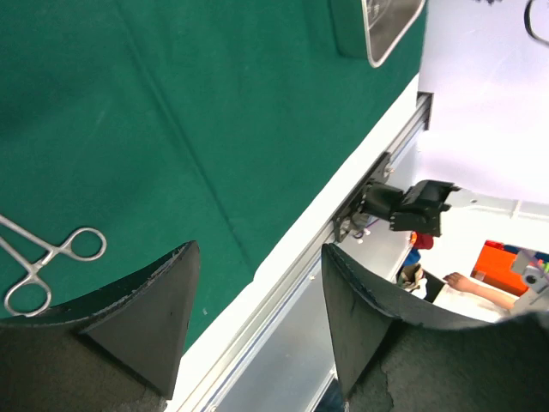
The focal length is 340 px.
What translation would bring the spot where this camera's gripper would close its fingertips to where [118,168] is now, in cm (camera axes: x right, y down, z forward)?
(-10.2, -4.6, 8.5)

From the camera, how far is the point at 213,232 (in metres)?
0.332

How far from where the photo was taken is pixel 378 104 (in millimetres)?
537

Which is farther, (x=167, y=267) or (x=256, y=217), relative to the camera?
(x=256, y=217)

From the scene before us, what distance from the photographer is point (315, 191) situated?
18.46 inches

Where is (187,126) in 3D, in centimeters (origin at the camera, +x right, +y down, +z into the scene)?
(-6.8, -6.6, 26.7)

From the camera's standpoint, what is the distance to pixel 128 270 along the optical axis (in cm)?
26.9

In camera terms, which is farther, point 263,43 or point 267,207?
point 267,207

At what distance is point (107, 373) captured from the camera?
6.8 cm

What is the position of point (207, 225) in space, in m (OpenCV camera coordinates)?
(-0.063, 0.015, 0.323)

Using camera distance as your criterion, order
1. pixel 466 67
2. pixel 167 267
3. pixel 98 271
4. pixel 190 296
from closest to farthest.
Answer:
pixel 167 267 < pixel 190 296 < pixel 98 271 < pixel 466 67

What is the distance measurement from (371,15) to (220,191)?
305 mm

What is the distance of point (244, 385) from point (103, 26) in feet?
1.596

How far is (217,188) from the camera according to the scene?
0.317 m

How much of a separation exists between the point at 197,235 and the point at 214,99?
12.4cm

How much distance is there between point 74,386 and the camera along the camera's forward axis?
60 millimetres

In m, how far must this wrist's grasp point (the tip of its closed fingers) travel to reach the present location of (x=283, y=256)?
0.318

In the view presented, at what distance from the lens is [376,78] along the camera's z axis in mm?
500

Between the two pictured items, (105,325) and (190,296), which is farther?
(190,296)

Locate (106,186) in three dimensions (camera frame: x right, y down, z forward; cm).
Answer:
(-11.5, -1.6, 23.2)

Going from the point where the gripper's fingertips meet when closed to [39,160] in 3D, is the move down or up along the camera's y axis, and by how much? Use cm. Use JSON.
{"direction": "up", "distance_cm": 4.6}

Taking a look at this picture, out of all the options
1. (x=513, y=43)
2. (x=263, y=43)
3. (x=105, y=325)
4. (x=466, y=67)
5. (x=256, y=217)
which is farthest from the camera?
(x=466, y=67)

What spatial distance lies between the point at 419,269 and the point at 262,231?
4.306 ft

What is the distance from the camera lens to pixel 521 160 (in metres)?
0.709

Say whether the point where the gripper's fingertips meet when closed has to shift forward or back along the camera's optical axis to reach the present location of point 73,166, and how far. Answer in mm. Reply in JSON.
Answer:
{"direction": "forward", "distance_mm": 61}

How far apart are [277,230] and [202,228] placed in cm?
12.9

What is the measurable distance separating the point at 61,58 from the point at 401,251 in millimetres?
1017
